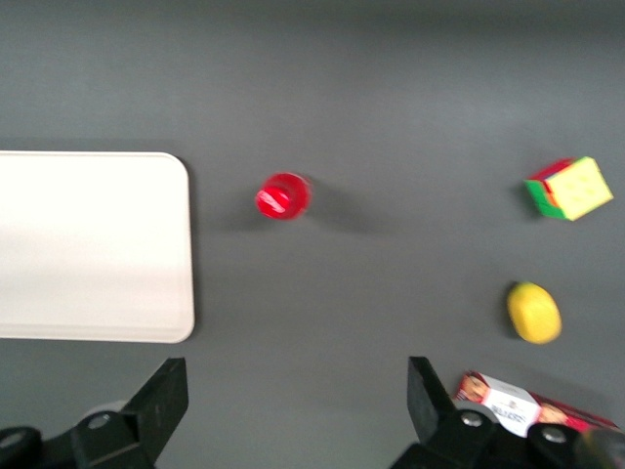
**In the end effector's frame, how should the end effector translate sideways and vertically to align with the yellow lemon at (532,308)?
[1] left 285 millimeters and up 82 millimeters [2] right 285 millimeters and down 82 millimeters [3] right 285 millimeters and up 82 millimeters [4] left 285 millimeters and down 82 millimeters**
[2]

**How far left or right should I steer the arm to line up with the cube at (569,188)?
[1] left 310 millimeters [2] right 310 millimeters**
[2]

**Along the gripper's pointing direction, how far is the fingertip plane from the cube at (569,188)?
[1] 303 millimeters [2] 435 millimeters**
[1]

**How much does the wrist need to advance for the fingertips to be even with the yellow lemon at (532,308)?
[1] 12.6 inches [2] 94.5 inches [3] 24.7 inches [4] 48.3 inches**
[1]

